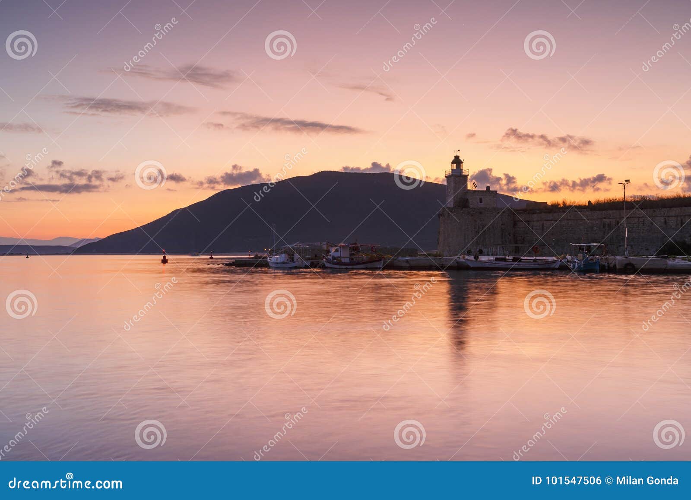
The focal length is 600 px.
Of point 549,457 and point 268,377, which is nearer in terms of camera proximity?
point 549,457

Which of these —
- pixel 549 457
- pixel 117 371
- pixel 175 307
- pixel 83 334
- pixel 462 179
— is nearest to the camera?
pixel 549 457

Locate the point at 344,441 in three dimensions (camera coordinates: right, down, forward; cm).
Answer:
(-1, 218, 684)

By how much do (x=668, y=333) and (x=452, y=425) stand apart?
1073cm

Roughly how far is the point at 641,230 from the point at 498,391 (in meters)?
52.8

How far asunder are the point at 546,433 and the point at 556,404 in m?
1.47

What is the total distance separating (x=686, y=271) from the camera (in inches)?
1837

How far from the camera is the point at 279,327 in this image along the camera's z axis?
17.9 metres

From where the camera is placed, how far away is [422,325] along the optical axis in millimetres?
17641

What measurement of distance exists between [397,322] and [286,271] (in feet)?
163

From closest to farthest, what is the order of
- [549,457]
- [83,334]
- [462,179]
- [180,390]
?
1. [549,457]
2. [180,390]
3. [83,334]
4. [462,179]

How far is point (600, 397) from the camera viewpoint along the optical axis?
8820 millimetres

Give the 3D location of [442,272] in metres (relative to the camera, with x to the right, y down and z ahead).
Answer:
(9.19, 2.14, 57.06)

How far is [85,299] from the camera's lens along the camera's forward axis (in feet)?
103

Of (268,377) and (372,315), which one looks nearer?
(268,377)

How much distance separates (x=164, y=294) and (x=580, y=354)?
85.5ft

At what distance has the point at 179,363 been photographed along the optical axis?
1206 cm

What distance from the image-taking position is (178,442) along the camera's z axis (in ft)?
22.5

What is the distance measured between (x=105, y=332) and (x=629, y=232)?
2029 inches

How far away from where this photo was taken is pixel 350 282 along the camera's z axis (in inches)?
1683

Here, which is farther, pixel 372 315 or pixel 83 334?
pixel 372 315

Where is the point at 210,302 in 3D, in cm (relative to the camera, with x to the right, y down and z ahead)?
(-615, 239, 2739)

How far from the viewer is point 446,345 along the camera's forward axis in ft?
45.3
